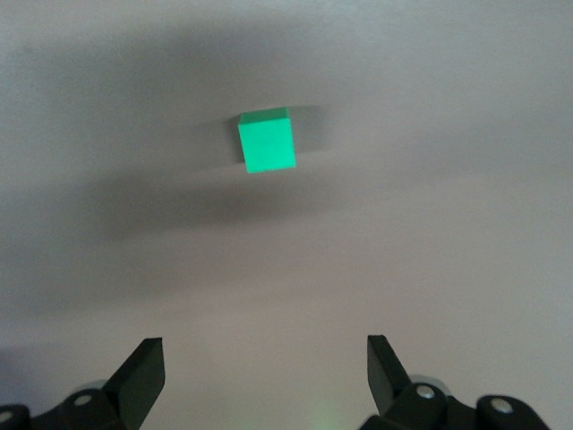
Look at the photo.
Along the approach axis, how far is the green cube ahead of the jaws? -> 83 mm.
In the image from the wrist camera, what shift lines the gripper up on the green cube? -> 4 mm to the left and 108 mm up.
